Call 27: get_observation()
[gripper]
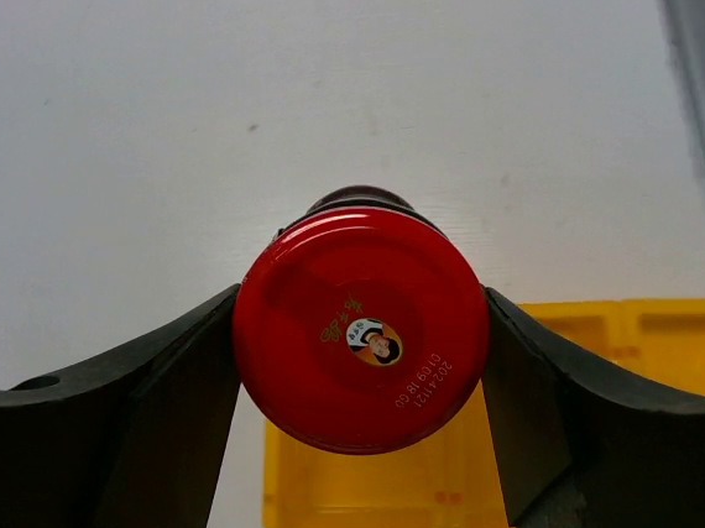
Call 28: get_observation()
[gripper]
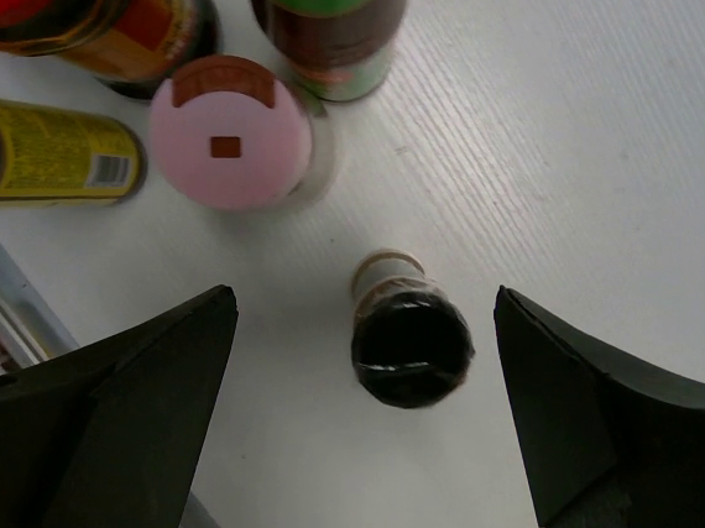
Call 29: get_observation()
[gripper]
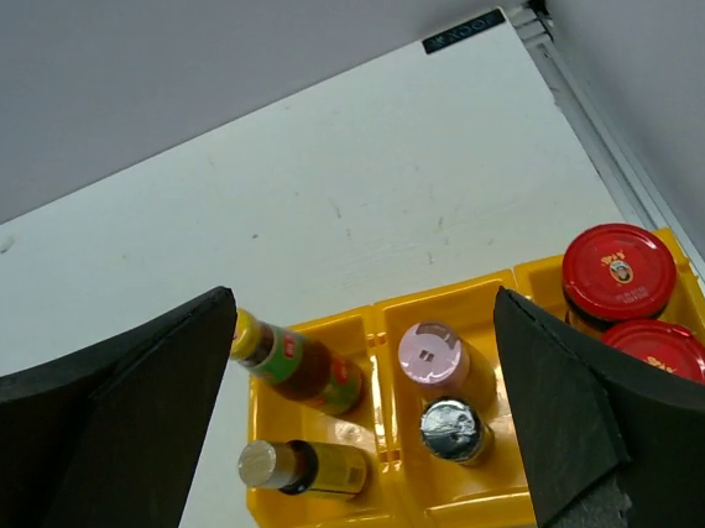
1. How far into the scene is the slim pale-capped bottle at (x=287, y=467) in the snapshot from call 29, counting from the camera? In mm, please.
roughly 313 mm
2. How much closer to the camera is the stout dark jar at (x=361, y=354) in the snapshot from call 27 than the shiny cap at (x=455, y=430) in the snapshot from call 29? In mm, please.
191 mm
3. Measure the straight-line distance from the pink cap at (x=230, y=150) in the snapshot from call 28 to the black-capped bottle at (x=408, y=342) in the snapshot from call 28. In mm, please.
roughly 82 mm
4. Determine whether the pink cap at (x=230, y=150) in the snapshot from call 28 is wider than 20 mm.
yes
